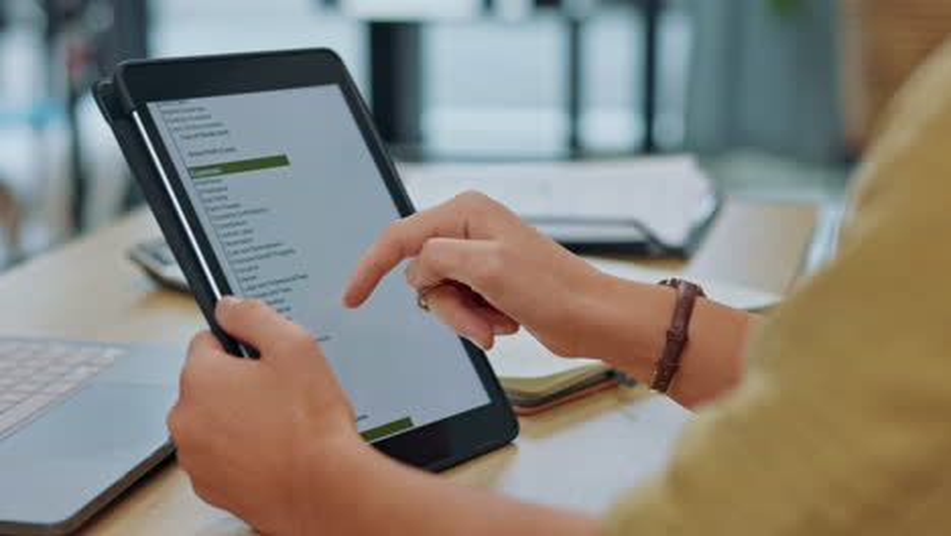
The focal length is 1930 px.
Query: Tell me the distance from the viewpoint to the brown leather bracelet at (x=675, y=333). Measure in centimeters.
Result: 103.2 cm, roughly.
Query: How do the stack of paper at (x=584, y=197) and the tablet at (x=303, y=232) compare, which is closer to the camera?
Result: Going with the tablet.
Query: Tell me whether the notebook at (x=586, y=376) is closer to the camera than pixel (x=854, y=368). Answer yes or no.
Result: No
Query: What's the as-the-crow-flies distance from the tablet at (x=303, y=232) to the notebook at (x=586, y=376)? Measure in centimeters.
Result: Roughly 19.5 cm in a straight line.
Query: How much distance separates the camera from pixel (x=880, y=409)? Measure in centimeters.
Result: 72.2 cm from the camera.
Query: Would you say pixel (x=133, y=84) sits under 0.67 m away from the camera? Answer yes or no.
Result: No
